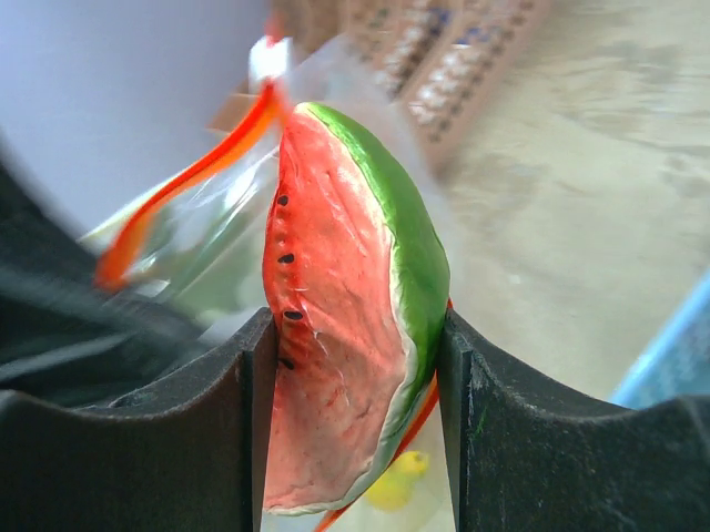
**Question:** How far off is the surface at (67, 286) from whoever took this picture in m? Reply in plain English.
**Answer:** The camera depth at the surface at (67, 286) is 0.127m.

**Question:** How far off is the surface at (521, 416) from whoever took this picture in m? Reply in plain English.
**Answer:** The camera depth at the surface at (521, 416) is 0.070m.

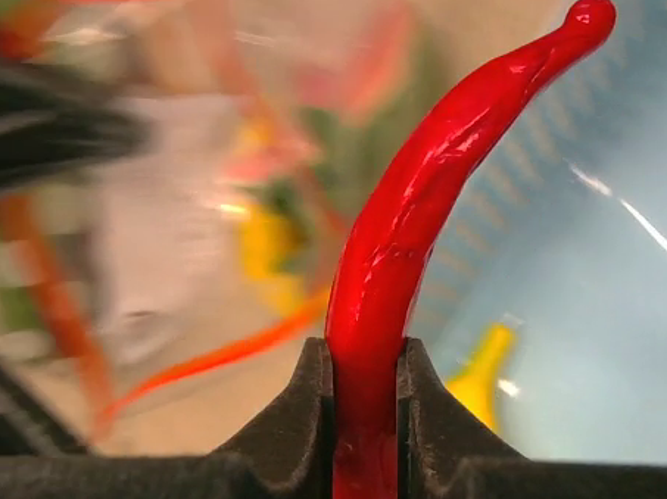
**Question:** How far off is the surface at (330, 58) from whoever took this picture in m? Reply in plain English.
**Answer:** The camera depth at the surface at (330, 58) is 0.406m.

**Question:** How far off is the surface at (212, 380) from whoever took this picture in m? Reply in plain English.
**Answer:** The camera depth at the surface at (212, 380) is 0.393m.

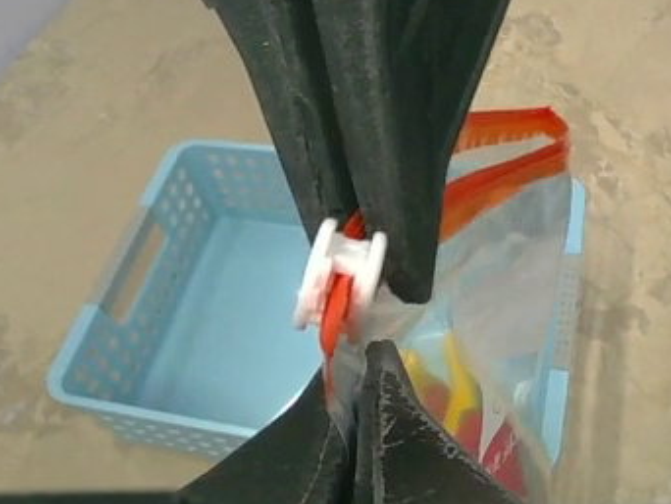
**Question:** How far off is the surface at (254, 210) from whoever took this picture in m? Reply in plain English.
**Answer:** The camera depth at the surface at (254, 210) is 0.612m.

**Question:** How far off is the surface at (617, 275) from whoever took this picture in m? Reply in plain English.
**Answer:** The camera depth at the surface at (617, 275) is 0.532m.

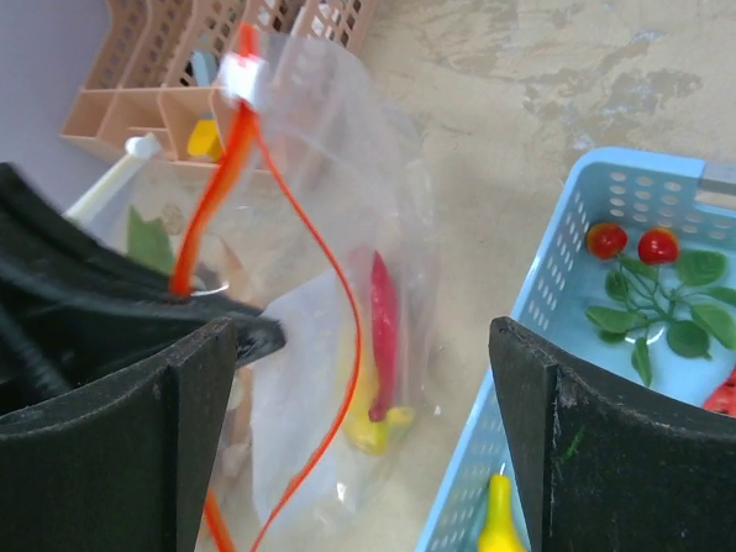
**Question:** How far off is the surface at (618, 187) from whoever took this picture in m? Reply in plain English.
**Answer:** The camera depth at the surface at (618, 187) is 0.299m.

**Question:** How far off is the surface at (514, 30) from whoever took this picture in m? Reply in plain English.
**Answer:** The camera depth at the surface at (514, 30) is 0.439m.

